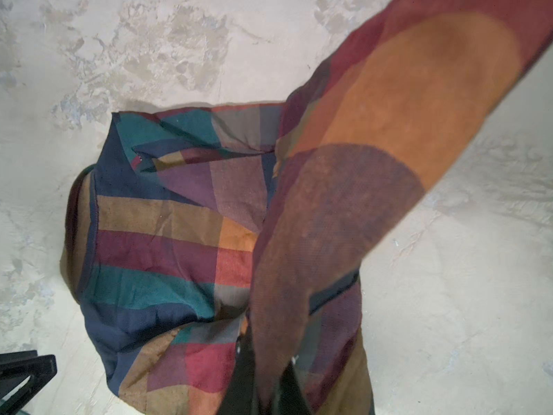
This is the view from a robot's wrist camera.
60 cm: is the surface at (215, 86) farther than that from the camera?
nope
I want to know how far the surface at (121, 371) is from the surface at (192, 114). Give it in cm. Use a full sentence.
In the real scene, the surface at (121, 371) and the surface at (192, 114) are separated by 24.5 cm, point to point.
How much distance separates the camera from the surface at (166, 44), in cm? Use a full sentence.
The surface at (166, 44) has a depth from the camera of 25.1 cm.
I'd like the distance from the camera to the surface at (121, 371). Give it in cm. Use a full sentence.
Relative to the camera, the surface at (121, 371) sits at a depth of 21.5 cm.
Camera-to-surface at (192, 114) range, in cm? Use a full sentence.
From where the picture was taken, the surface at (192, 114) is about 23.5 cm away.
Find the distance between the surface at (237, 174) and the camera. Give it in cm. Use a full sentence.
From where the picture was taken, the surface at (237, 174) is about 22.2 cm away.
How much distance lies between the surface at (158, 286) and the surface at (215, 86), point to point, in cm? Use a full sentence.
From the surface at (158, 286) to the surface at (215, 86) it is 20.0 cm.
